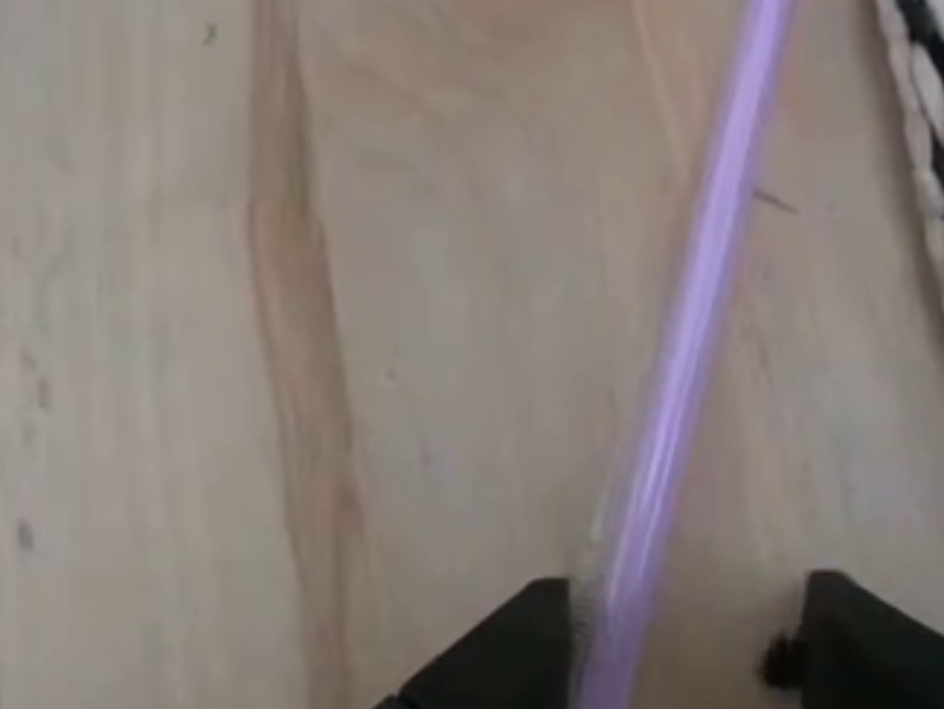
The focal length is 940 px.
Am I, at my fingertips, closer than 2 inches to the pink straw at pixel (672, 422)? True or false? True
